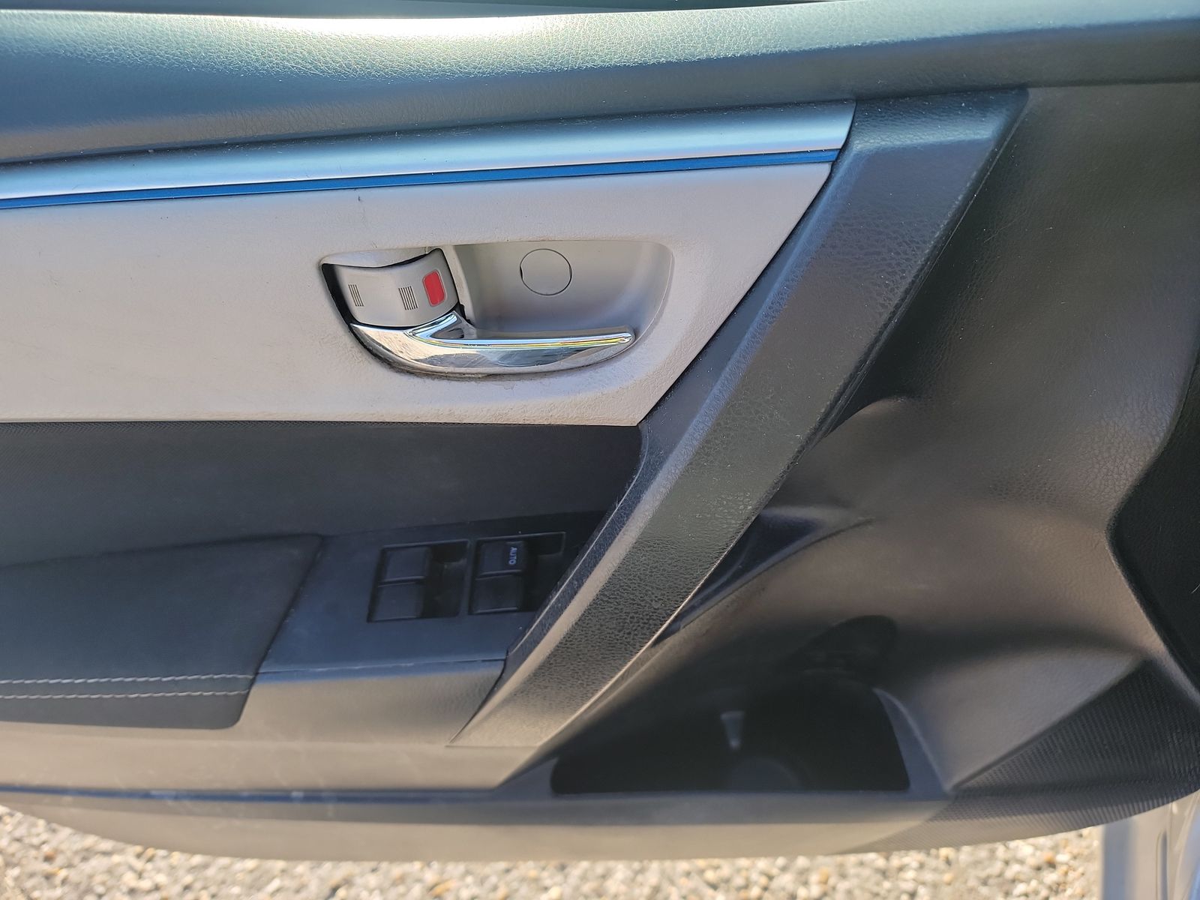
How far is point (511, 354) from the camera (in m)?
0.373
